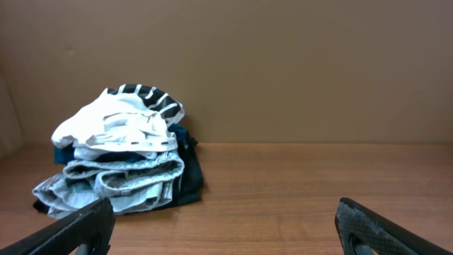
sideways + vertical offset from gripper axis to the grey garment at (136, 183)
0.147 m to the left, then 0.172 m down.
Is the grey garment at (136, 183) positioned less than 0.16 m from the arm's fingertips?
No.
